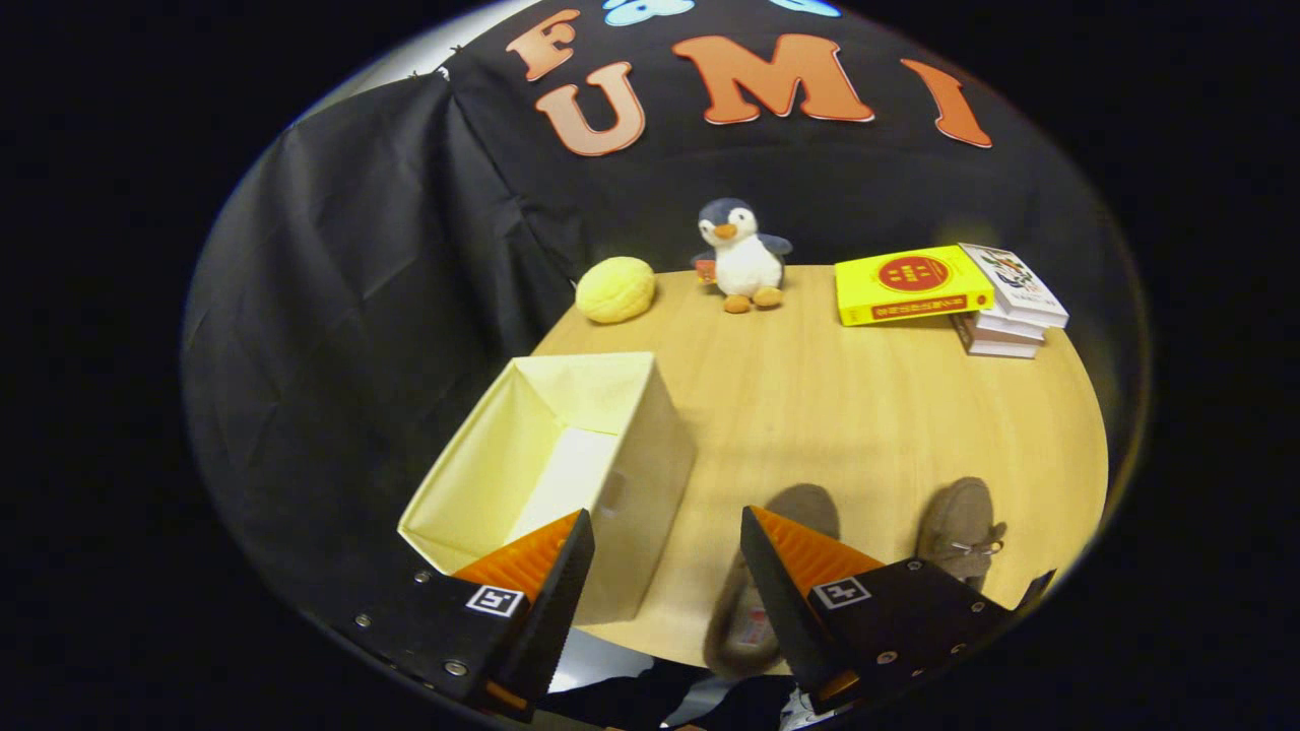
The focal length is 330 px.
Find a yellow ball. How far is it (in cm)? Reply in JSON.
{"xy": [615, 289], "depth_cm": 58.8}
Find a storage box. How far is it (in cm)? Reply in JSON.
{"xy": [569, 457], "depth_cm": 41.5}
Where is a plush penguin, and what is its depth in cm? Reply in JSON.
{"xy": [743, 256], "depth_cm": 51.4}
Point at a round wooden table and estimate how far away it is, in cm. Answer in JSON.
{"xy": [863, 406], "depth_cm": 35.4}
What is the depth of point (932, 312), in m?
0.36
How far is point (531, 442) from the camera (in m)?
0.39
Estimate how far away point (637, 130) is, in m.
0.57
